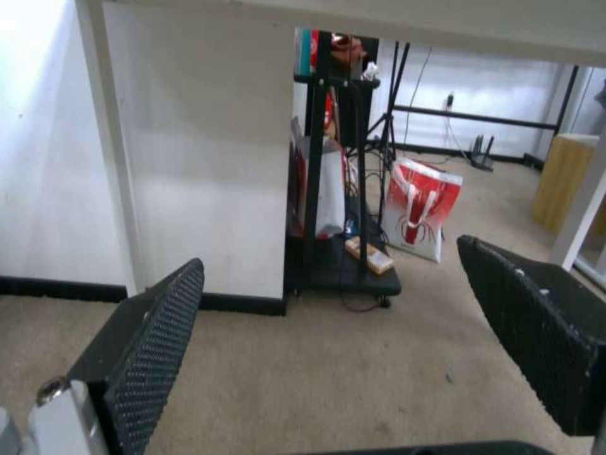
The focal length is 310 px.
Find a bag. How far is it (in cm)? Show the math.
Pixel: (423, 191)
Edges: (386, 200), (446, 217)
Span in the image = sqrt((446 - 386)^2 + (217 - 200)^2) = 62 px
True span: about 25.7 cm
Distance = focal length * true span / span in the image = 310 * 25.7 / 62 = 128.5 cm
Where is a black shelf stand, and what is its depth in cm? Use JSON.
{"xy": [316, 264], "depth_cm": 111.9}
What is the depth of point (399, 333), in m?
1.011
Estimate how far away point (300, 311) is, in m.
1.042
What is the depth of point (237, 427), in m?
0.717
